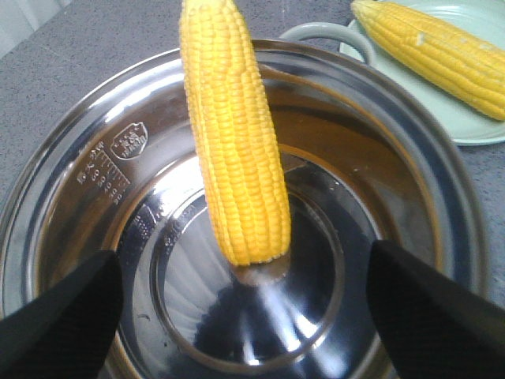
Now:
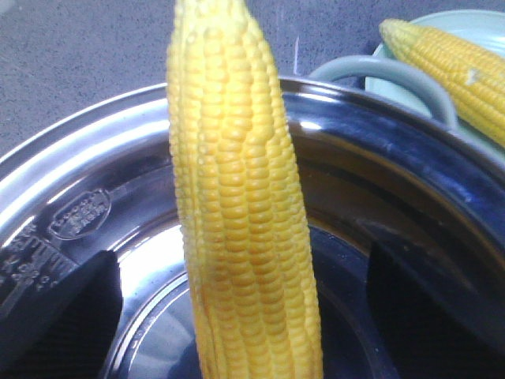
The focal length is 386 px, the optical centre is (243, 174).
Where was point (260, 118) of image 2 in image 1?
[236, 59]
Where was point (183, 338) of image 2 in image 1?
[201, 223]
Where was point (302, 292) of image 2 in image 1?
[265, 160]
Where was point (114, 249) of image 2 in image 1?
[153, 167]
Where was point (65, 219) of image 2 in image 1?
[120, 142]
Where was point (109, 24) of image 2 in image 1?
[136, 21]
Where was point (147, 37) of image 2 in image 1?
[167, 29]
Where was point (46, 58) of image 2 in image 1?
[89, 51]
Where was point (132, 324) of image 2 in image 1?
[167, 219]
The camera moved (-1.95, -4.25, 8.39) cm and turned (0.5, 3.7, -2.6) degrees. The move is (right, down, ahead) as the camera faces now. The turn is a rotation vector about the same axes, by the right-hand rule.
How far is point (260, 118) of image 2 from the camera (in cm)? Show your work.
Match in image 1: (236, 59)
Lens distortion: small
With the camera's turn undone = (236, 59) rotated by (-0.5, -3.7, 2.6) degrees = (216, 62)
Shift in y = 62 - 118 = -56 px
Pixels from centre = 62 - 174 = -112 px
Depth = (focal length · move down - pixels from centre · move ahead) / shift = (386 · (-4.25) - (-112) · 8.39) / (-56) = (-1640.5 - (-939.68)) / (-56) = -700.82 / (-56) = 12.5 cm
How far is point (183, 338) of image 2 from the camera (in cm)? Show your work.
Match in image 1: (201, 223)
Lens distortion: small
With the camera's turn undone = (201, 223) rotated by (-0.5, -3.7, 2.6) degrees = (173, 224)
Shift in y = 224 - 338 = -114 px
Pixels from centre = 224 - 174 = 50 px
Depth = (focal length · move down - pixels from centre · move ahead) / shift = (386 · (-4.25) - 50 · 8.39) / (-114) = (-1640.5 - 419.5) / (-114) = -2060 / (-114) = 18.1 cm
